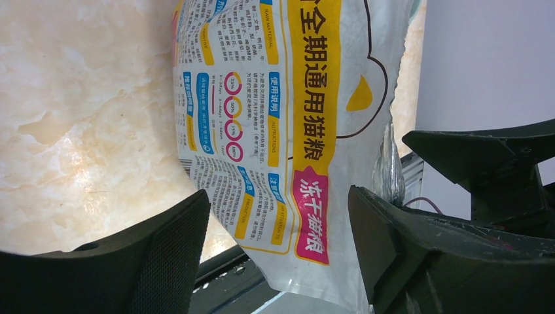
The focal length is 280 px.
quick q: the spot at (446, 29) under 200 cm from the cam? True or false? true
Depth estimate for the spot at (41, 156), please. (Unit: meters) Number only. 0.281
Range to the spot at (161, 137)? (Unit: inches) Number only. 13.9
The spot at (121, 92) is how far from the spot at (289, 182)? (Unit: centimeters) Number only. 22.2
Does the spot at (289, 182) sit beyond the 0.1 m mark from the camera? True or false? true
